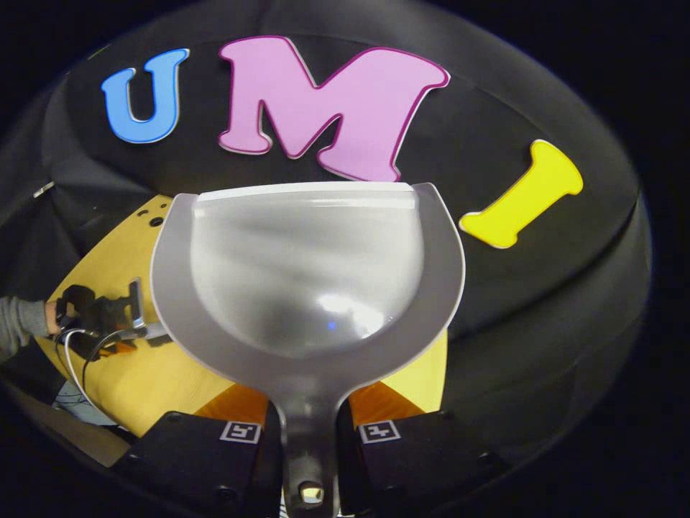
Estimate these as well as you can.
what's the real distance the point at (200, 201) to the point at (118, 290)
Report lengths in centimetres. approx 53.0 centimetres
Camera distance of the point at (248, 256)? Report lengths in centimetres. Maybe 16.0 centimetres.
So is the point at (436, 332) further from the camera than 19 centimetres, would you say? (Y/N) N
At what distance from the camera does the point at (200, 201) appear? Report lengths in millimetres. Around 156 millimetres.
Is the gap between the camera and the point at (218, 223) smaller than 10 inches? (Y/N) Y
